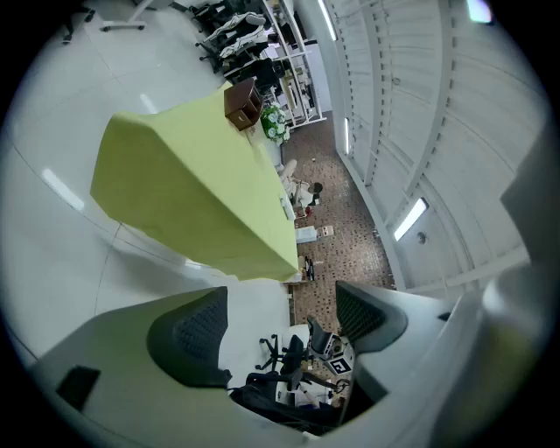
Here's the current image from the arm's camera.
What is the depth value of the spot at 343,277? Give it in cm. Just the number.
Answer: 268.0
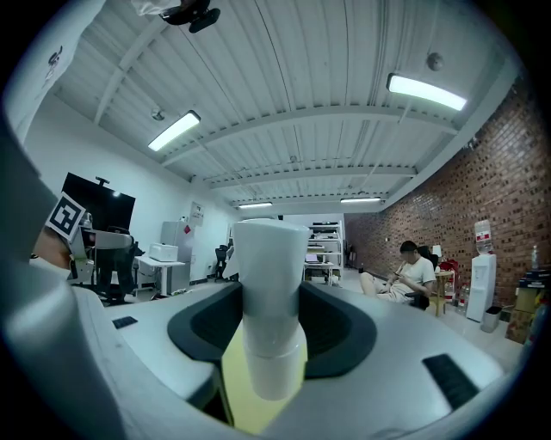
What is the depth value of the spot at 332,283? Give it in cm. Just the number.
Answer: 307.2
